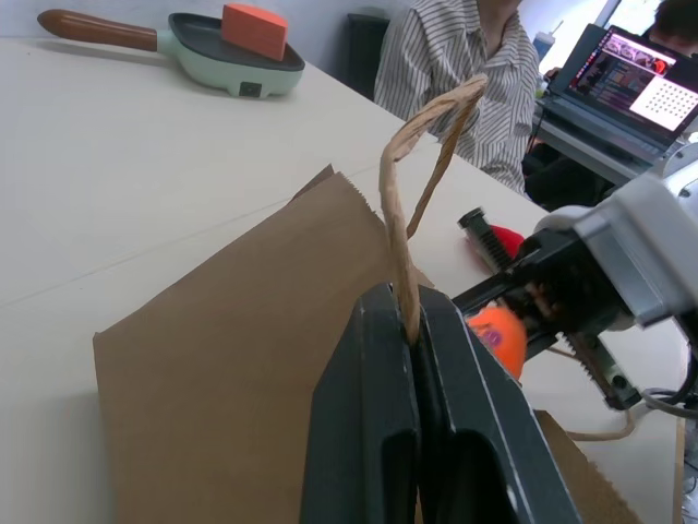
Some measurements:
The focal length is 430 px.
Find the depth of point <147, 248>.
327 mm
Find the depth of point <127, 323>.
193 mm
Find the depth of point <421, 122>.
86 mm
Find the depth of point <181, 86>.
553 mm
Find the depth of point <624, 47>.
1211 mm
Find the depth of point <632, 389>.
178 mm
